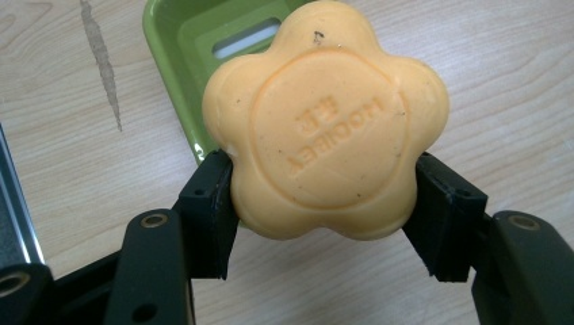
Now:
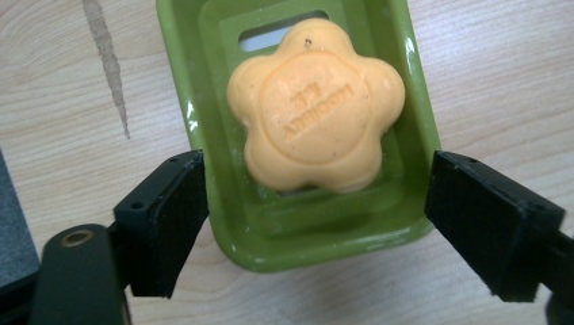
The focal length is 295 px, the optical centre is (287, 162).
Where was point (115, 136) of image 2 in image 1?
[109, 129]
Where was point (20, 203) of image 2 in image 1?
[24, 195]
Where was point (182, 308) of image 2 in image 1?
hidden
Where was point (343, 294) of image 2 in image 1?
[312, 254]
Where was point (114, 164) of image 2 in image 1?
[108, 154]
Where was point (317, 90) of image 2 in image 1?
moved
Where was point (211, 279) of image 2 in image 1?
hidden
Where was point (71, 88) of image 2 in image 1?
[72, 93]
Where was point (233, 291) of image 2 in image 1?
hidden
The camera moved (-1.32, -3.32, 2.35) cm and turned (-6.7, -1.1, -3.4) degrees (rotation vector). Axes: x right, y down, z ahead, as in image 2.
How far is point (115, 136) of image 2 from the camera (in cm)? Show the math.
Same point in image 1: (109, 129)
Lens distortion: small
Corrected for the turn = (109, 129) rotated by (6.7, 1.1, 3.4) degrees = (116, 83)
Parallax in y = 83 - 136 = -53 px
Pixels from centre = 83 - 162 = -79 px
Depth = (focal length · move down - pixels from centre · move ahead) / parallax = (295 · (-3.32) - (-79) · 2.35) / (-53) = (-979.4 - (-185.65)) / (-53) = -793.75 / (-53) = 15.0 cm
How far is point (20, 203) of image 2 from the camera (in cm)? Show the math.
Same point in image 1: (24, 195)
Lens distortion: small
Corrected for the turn = (24, 195) rotated by (6.7, 1.1, 3.4) degrees = (34, 145)
Parallax in y = 145 - 203 = -58 px
Pixels from centre = 145 - 162 = -17 px
Depth = (focal length · move down - pixels from centre · move ahead) / parallax = (295 · (-3.32) - (-17) · 2.35) / (-58) = (-979.4 - (-39.95)) / (-58) = -939.45 / (-58) = 16.2 cm
